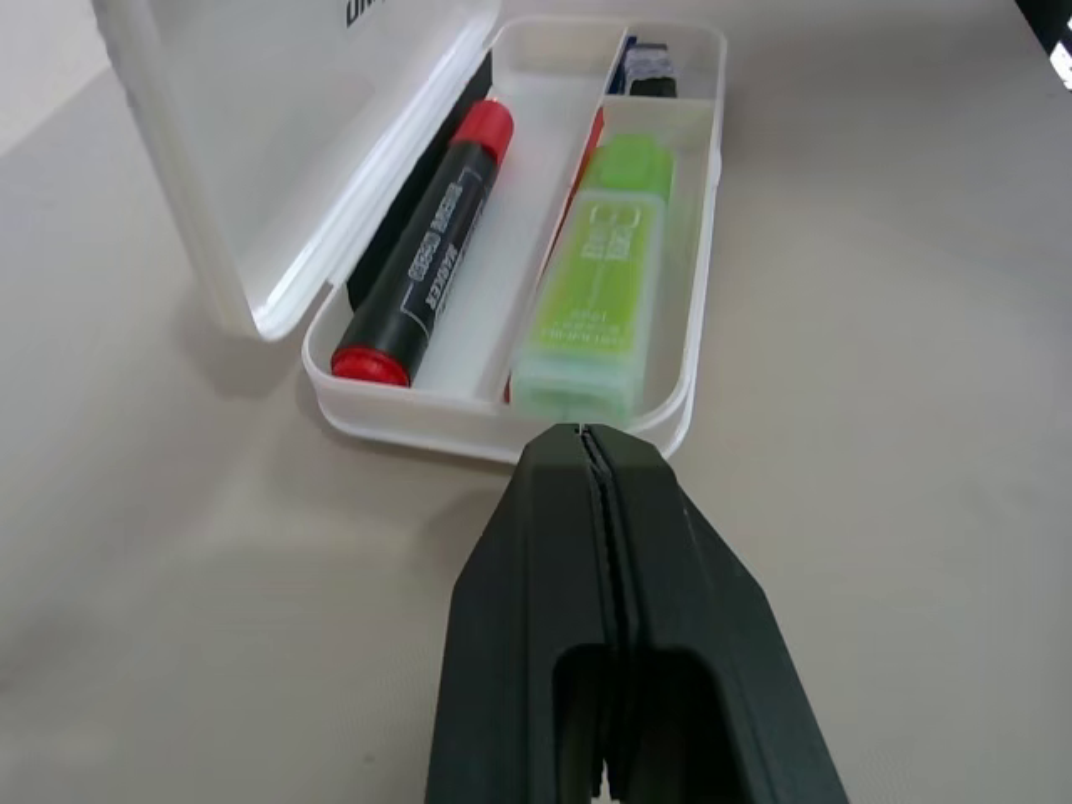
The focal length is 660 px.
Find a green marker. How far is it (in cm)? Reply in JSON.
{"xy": [582, 355], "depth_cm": 12.9}
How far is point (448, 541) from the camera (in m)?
0.13
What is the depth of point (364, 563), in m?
0.13
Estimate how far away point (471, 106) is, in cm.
20.6
